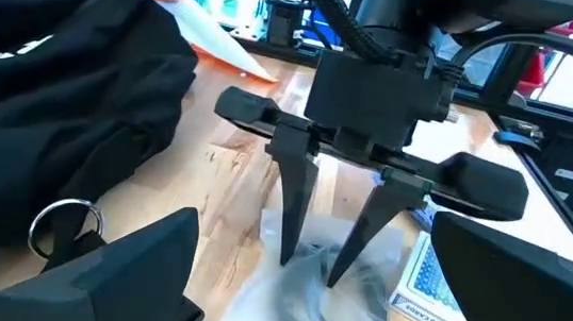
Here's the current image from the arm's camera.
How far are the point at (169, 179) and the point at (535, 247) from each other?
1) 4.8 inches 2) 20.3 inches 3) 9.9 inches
3
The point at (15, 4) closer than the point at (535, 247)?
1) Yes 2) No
2
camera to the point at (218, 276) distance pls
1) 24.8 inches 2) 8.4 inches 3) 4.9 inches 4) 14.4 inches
2
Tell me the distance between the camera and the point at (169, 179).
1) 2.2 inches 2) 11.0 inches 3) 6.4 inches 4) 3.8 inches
2
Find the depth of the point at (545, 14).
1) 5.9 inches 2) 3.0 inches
1
